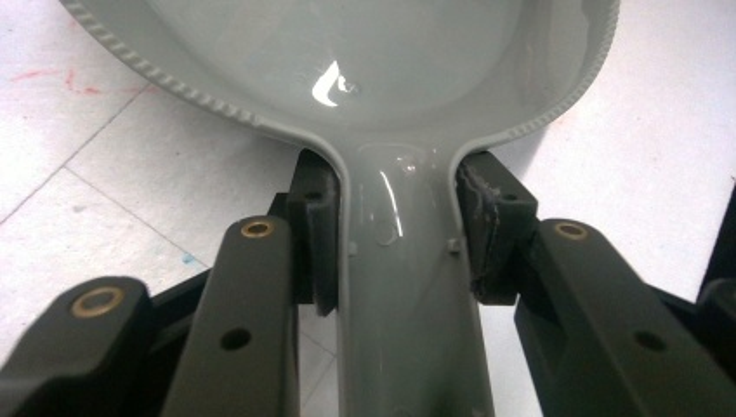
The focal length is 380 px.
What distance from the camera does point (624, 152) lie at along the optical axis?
0.493 feet

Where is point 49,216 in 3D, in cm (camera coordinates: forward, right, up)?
(10.1, -8.7, -0.2)

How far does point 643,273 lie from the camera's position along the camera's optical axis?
139mm

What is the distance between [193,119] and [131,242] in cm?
4.1

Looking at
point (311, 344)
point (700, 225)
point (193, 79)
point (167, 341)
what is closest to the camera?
point (167, 341)

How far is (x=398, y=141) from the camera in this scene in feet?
0.324

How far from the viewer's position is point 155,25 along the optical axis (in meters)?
0.099

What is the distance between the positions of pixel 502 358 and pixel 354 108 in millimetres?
92

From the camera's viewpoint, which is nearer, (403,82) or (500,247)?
(500,247)

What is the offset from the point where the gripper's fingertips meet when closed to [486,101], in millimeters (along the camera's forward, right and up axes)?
(11, 33, 29)

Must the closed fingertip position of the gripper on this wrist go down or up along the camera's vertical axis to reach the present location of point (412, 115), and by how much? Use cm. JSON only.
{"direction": "up", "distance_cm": 2.5}

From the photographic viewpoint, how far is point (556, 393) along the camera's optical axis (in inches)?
2.57

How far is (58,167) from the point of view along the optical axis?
0.105m

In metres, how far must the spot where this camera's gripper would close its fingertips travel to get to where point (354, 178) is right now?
0.018

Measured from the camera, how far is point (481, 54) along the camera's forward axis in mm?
134

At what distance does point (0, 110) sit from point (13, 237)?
3.7 cm

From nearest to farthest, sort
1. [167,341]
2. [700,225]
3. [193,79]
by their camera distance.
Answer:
[167,341]
[193,79]
[700,225]

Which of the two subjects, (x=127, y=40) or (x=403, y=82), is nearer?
(x=127, y=40)

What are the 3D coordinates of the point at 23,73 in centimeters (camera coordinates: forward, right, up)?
(10.8, -10.0, 3.9)

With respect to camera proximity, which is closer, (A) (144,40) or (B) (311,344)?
(A) (144,40)

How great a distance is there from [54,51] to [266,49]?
63 millimetres

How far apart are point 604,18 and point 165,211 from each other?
0.473 ft

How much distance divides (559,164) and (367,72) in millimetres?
80

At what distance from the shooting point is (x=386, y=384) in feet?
0.245

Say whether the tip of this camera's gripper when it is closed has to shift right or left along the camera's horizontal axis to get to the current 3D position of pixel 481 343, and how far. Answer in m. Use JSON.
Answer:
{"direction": "right", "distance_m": 0.019}

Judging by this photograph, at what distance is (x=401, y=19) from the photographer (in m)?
0.130

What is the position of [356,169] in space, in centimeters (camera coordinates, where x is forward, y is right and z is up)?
(9.3, -0.3, 1.0)
